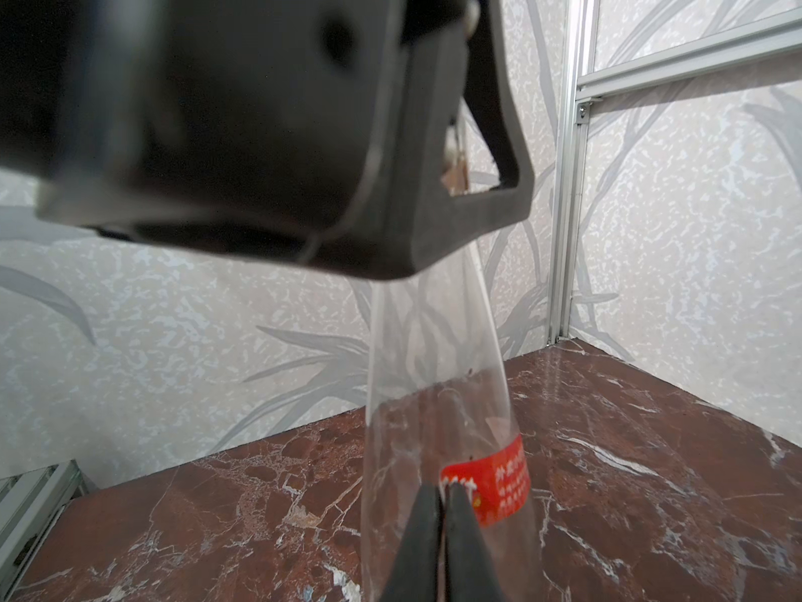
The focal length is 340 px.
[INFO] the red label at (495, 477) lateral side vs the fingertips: right
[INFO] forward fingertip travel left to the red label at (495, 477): 14 mm
